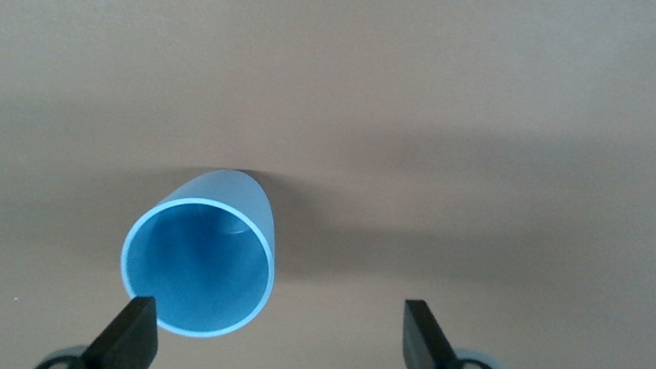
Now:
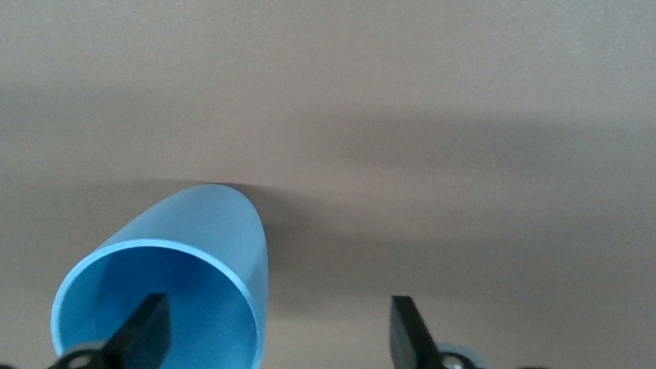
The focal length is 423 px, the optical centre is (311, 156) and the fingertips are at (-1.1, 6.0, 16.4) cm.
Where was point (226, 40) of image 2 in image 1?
[243, 56]
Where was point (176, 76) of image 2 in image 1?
[202, 84]
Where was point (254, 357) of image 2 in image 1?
[264, 293]
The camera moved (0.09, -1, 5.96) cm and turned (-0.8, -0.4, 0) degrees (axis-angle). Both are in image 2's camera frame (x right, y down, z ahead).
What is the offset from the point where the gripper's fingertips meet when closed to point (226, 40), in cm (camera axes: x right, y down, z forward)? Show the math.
Match in image 1: (243, 56)
Lens distortion: small, but the parallax is too slight for a reliable depth
Estimated depth ≈ 23.1 cm
Right of the camera = (x - centre x) · depth / focal length = (226 - 311) · 23.1 / 423 = -4.6 cm
Down from the camera = (y - centre y) · depth / focal length = (40 - 156) · 23.1 / 423 = -6.3 cm
From the fingertips = (right, down, depth) - fingertips = (-4.6, -6.3, 23.1) - (-1.1, 6.0, 16.4) = (-3.5, -12.3, 6.7) cm
If I closed now, would that point be between the fingertips? no
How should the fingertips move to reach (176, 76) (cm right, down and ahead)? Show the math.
Match in image 1: (202, 84)
Lens distortion: small
With the camera's turn undone = (202, 84) rotated by (0.8, 0.4, 0) degrees = (205, 78)
Disparity in x = 205 - 176 = 29 px
Pixels from centre = 205 - 311 = -106 px
Depth = (focal length · move right - pixels from centre · move ahead) / disparity = (423 · 0.09 - (-106) · 5.96) / 29 = (38.07 - (-631.76)) / 29 = 669.83 / 29 = 23.1 cm
Right of the camera = (x - centre x) · depth / focal length = (176 - 311) · 23.1 / 423 = -7.4 cm
Down from the camera = (y - centre y) · depth / focal length = (76 - 156) · 23.1 / 423 = -4.4 cm
From the fingertips = (right, down, depth) - fingertips = (-7.4, -4.4, 23.1) - (-1.1, 6.0, 16.4) = (-6.3, -10.4, 6.7) cm
If I closed now, would that point be between the fingertips? no
